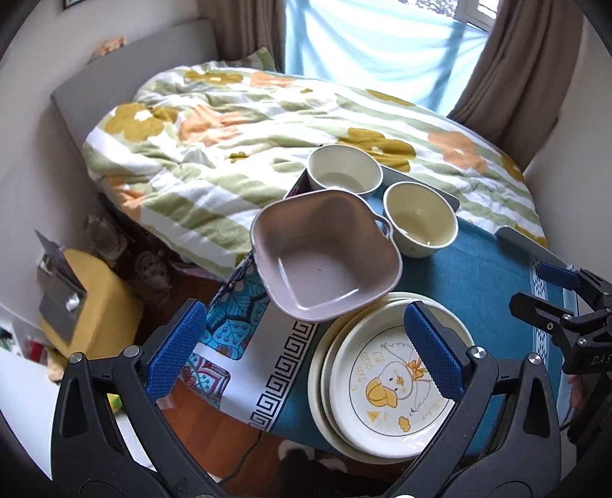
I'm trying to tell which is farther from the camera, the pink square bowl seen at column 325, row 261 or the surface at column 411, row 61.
The surface at column 411, row 61 lies farther out.
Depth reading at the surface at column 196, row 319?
Depth: 9.6 centimeters.
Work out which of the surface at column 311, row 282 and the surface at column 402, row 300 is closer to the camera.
It looks like the surface at column 402, row 300 is nearer.
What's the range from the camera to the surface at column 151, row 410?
It's 4.1 centimeters away.
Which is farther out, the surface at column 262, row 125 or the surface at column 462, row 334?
It's the surface at column 262, row 125.
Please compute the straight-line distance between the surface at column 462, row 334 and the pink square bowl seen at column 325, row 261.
I get 22.1 centimeters.
